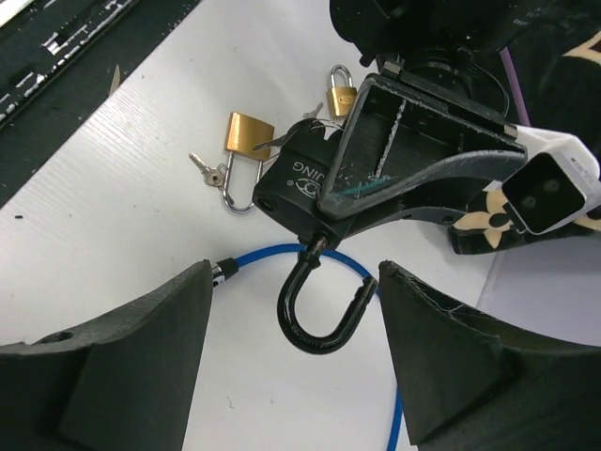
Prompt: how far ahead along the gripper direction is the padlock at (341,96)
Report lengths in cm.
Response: Roughly 38.3 cm.

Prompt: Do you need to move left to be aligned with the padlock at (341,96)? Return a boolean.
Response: false

